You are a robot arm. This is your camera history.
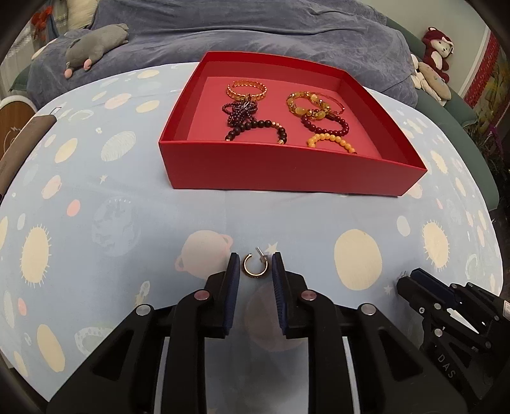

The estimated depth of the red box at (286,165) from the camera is 0.133 m.
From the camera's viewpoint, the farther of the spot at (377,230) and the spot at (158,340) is the spot at (377,230).
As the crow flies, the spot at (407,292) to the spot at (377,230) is 0.067 m.
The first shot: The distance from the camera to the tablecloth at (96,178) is 0.147 m.
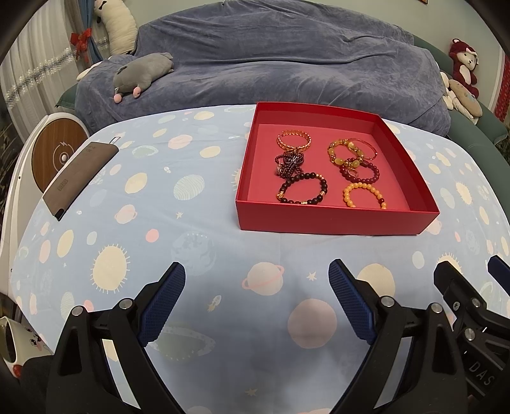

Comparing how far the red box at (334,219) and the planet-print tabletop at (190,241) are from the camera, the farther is the planet-print tabletop.
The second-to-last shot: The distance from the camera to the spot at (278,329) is 0.108 m.
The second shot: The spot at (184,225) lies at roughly 0.224 m from the camera.
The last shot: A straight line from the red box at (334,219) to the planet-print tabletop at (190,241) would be 0.156 m long.
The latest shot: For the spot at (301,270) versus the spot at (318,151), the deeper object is the spot at (318,151).
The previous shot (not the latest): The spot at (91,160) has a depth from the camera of 0.158 m.
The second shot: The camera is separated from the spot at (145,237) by 0.215 m.
